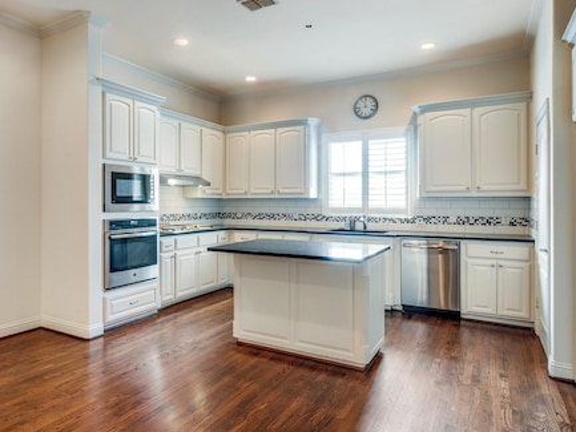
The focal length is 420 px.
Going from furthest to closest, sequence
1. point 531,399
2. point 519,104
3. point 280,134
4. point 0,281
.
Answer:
point 280,134
point 519,104
point 0,281
point 531,399

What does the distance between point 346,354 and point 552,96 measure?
2439 millimetres

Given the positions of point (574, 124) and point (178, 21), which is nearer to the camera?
point (574, 124)

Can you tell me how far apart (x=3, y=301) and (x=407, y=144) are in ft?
16.5

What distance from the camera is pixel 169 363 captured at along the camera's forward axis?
3290 millimetres

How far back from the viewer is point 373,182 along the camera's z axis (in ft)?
19.6

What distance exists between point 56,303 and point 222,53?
10.9 ft

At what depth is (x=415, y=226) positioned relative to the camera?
572 cm

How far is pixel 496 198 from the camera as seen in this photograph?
209 inches

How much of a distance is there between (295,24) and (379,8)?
0.78 m

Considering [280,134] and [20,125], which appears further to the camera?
[280,134]

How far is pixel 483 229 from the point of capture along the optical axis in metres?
5.39

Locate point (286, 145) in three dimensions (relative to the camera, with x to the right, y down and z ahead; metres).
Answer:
(-0.04, -1.02, 6.07)

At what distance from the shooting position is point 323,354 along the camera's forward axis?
3418 mm

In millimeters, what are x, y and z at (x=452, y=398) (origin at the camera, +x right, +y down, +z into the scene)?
(1054, 1187, 2935)

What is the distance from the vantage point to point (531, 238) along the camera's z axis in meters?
4.77

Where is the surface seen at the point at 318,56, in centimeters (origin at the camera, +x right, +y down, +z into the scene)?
(34, -190, 505)

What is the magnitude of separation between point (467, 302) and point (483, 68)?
278 cm

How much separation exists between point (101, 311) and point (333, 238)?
297cm

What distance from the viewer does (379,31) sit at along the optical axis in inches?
172

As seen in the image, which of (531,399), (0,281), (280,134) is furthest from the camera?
(280,134)

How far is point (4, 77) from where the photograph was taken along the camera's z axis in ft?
12.0
